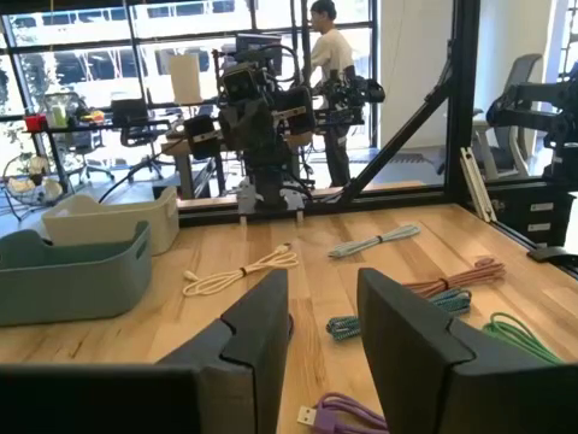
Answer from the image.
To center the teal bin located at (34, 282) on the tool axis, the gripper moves 29.5 cm to the left and 15.6 cm down.
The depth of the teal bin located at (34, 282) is 43.0 cm.
